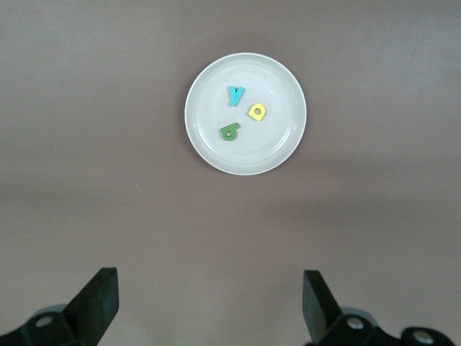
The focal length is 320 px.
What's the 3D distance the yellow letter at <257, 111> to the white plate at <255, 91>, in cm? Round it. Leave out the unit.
3
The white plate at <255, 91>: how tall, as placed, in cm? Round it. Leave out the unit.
2
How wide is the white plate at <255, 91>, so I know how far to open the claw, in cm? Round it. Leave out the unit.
20
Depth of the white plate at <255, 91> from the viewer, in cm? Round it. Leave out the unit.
52
